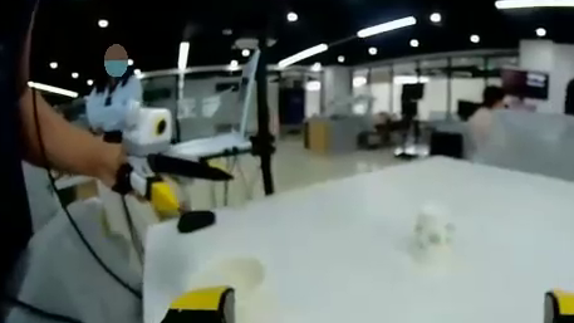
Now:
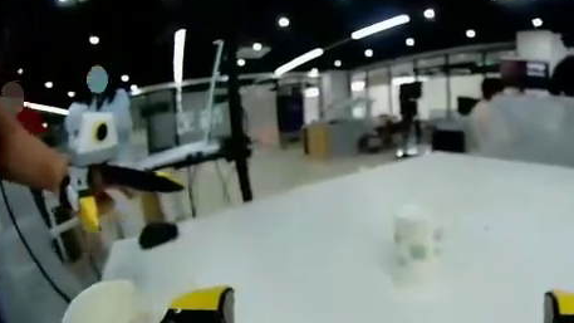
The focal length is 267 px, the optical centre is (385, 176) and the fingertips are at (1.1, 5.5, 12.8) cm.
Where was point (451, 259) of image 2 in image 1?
[453, 261]
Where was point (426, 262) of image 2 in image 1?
[431, 262]
